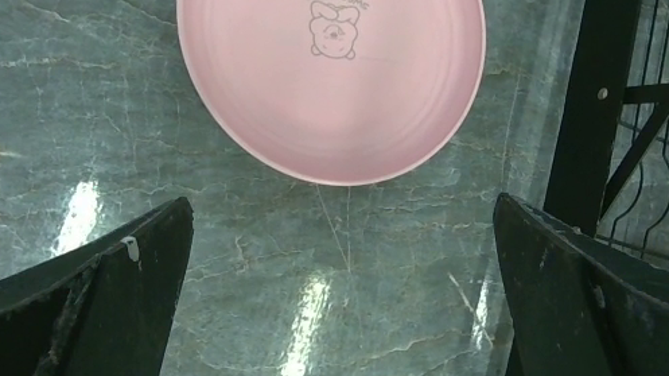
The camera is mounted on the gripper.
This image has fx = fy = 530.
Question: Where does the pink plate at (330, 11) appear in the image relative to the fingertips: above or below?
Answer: above

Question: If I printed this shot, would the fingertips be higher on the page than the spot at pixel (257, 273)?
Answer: yes

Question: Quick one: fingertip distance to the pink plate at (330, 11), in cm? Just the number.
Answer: 22

